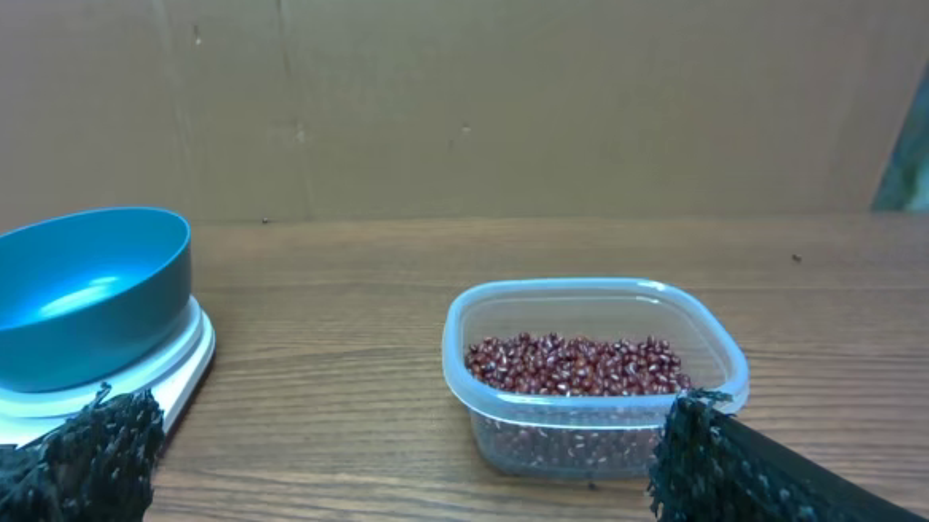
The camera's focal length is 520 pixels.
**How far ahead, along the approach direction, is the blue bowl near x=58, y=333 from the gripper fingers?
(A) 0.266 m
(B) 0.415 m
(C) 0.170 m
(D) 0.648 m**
(C) 0.170 m

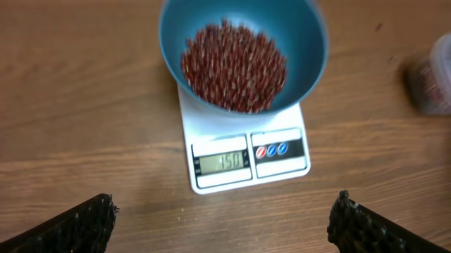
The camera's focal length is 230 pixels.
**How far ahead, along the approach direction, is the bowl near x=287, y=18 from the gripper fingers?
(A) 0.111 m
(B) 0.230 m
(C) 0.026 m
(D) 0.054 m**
(B) 0.230 m

